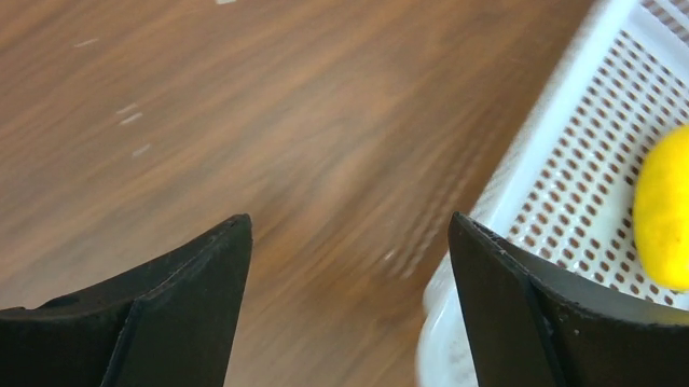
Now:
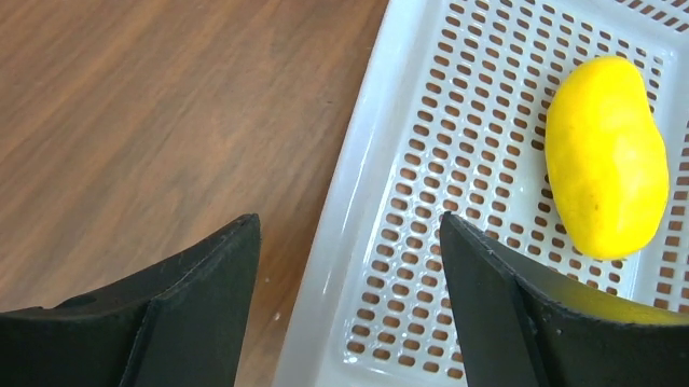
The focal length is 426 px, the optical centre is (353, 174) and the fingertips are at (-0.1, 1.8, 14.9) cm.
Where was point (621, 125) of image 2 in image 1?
out of view
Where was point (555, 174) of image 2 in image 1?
[643, 207]
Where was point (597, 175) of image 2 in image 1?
[684, 213]
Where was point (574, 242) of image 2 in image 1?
[643, 266]
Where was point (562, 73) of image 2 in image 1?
[663, 128]
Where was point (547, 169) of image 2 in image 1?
[633, 203]
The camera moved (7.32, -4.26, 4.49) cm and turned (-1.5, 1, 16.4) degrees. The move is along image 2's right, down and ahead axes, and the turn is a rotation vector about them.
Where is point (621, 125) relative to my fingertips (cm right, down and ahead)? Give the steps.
Same point in image 1: out of view, so can't triangulate
Estimated depth: about 22.9 cm
Right of the camera: about 14.6 cm
Down from the camera: about -2.7 cm
From the fingertips = (right, down, depth) - fingertips = (14.6, -2.7, 22.9) - (-0.1, 1.8, 14.9) = (14.7, -4.5, 8.0) cm
Is that point where the fingertips would close? no
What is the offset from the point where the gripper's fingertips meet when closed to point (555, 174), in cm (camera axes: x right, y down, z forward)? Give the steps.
Same point in image 1: (643, 207)
Lens distortion: small
Without the rotation = (643, 207) rotated by (1.5, -1, -16.4) degrees = (629, 114)
Disparity in x = 629 - 555 = 74 px
Pixels from centre = 629 - 353 = 276 px
Depth = (focal length * move right - pixels from centre * move ahead) / disparity = (426 * 7.32 - 276 * 4.49) / 74 = (3118.32 - 1239.24) / 74 = 1879.08 / 74 = 25.4 cm
Right of the camera: about 12.2 cm
Down from the camera: about -0.1 cm
From the fingertips = (right, down, depth) - fingertips = (12.2, -0.1, 25.4) - (-0.1, 1.8, 14.9) = (12.3, -1.9, 10.5) cm
Is that point where the fingertips would close? no
